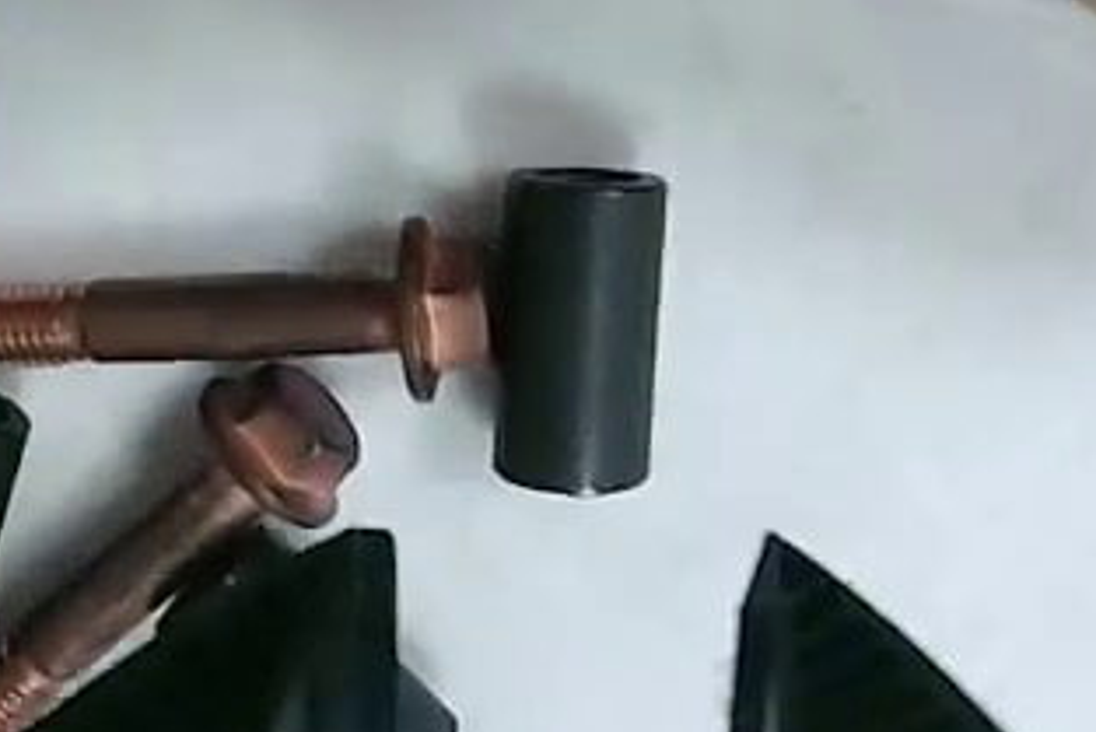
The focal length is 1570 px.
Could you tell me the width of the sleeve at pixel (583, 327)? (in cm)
~1.8 cm.
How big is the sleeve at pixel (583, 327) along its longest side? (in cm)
~3.5 cm.
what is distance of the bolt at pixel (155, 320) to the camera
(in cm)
~17.4 cm.
